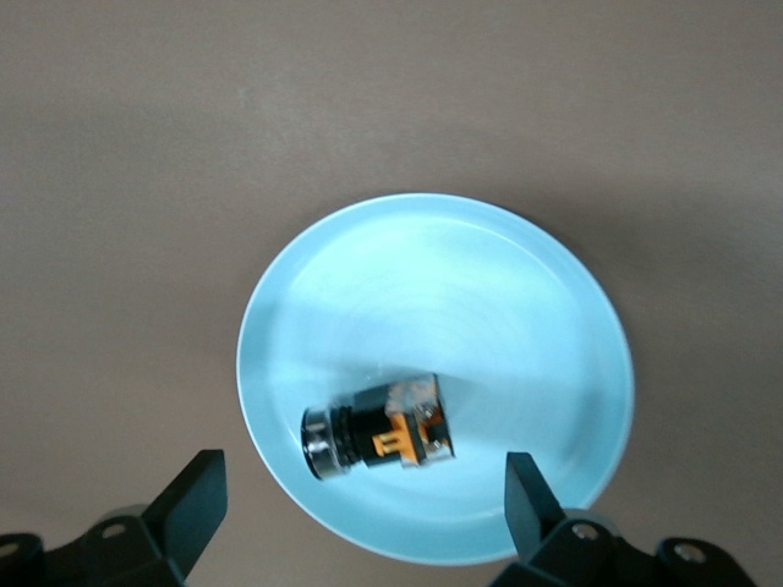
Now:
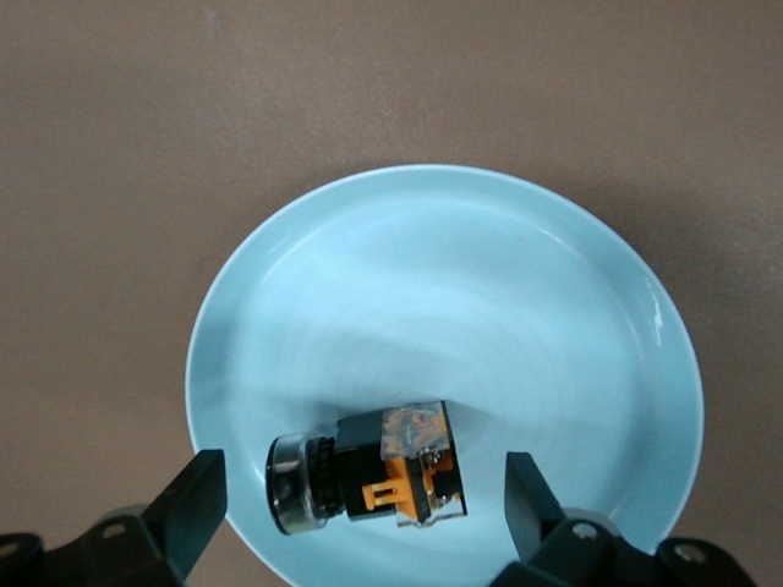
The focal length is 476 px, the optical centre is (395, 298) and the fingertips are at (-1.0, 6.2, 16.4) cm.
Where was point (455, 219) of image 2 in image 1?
[436, 232]
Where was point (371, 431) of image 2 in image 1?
[379, 399]
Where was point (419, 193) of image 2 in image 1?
[405, 215]
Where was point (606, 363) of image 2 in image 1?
[560, 339]
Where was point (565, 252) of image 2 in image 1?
[522, 254]
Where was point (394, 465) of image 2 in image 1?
[396, 420]
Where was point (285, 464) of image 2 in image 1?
[315, 426]
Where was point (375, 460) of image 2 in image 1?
[381, 418]
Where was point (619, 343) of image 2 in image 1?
[569, 323]
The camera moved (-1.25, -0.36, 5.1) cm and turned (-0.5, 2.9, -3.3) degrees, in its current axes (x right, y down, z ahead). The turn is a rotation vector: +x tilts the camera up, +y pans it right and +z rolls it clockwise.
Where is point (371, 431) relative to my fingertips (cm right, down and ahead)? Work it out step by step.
Match in image 1: (379, 399)
Lens distortion: small
With the camera's turn undone = (379, 399) rotated by (0.5, -2.9, 3.3) degrees = (349, 393)
Disparity in y = 393 − 431 = -38 px
Pixels from centre = 393 − 298 = 95 px
Depth = (focal length × move down − pixels from centre × move ahead) / disparity = (476 × (-0.36) − 95 × 5.1) / (-38) = (-171.36 − 484.5) / (-38) = -655.86 / (-38) = 17.3 cm
Right of the camera = (x − centre x) × depth / focal length = (371 − 395) × 17.3 / 476 = -0.9 cm
Down from the camera = (y − centre y) × depth / focal length = (431 − 298) × 17.3 / 476 = 4.8 cm
From the fingertips = (right, down, depth) − fingertips = (-0.9, 4.8, 17.3) − (-1.0, 6.2, 16.4) = (0.1, -1.4, 0.9) cm
If I closed now, would that point be between the fingertips? maybe
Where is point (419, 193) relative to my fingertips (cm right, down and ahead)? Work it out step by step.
Match in image 1: (405, 215)
Lens distortion: small
With the camera's turn undone = (405, 215) rotated by (0.5, -2.9, 3.3) degrees = (386, 211)
Disparity in x = 386 − 419 = -33 px
Pixels from centre = 386 − 395 = -9 px
Depth = (focal length × move right − pixels from centre × move ahead) / disparity = (476 × (-1.25) − (-9) × 5.1) / (-33) = (-595 − (-45.9)) / (-33) = -549.1 / (-33) = 16.6 cm
Right of the camera = (x − centre x) × depth / focal length = (419 − 395) × 16.6 / 476 = 0.8 cm
Down from the camera = (y − centre y) × depth / focal length = (193 − 298) × 16.6 / 476 = -3.7 cm
From the fingertips = (right, down, depth) − fingertips = (0.8, -3.7, 16.6) − (-1.0, 6.2, 16.4) = (1.8, -9.9, 0.2) cm
If I closed now, would that point be between the fingertips? no
